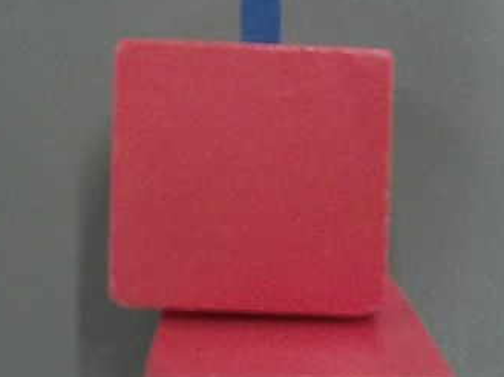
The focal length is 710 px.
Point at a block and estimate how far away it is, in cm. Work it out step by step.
Position in the image: (252, 149)
Opposite edges: (113, 173), (388, 183)
Size in pixels = √((388 − 113)² + (183 − 173)²) = 275 px
Actual size ≈ 5.1 cm
Distance = focal length × actual size / size in pixels = 710 × 5.1 / 275 = 13.2 cm
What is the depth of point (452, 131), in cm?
17.7
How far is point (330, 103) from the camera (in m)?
0.130
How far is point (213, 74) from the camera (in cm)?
12.9
